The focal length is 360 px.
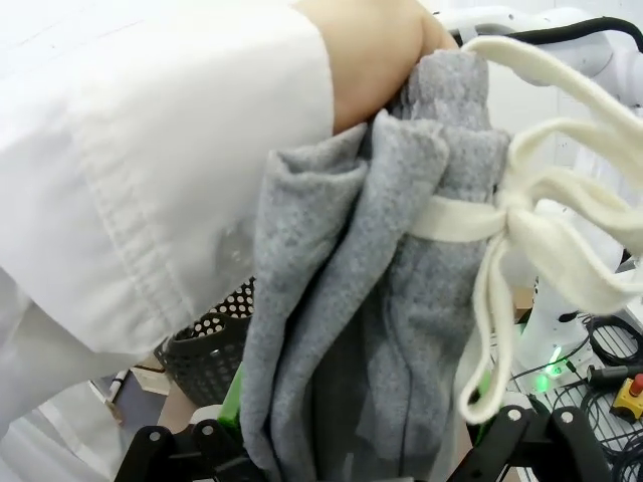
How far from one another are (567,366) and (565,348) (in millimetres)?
44

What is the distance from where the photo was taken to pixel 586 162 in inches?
21.77

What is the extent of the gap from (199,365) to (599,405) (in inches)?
32.94

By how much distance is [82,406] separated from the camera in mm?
437

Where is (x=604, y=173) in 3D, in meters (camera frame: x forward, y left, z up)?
(0.524, -0.531, 0.136)

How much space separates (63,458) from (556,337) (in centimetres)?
93.5

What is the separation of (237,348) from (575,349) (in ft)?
2.434

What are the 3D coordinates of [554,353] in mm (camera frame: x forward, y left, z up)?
(679, -527, -245)

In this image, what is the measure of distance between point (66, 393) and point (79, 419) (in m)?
0.045

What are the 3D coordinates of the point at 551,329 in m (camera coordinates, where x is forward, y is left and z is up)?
(0.671, -0.504, -0.184)

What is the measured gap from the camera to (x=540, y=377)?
692 mm

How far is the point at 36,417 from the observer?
33.2 cm

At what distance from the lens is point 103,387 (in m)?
1.661

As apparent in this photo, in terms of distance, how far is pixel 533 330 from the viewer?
0.705 m

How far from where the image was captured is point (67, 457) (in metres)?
0.352

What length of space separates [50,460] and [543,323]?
91.8 cm

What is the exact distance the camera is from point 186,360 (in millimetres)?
493

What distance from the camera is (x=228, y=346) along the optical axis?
515mm
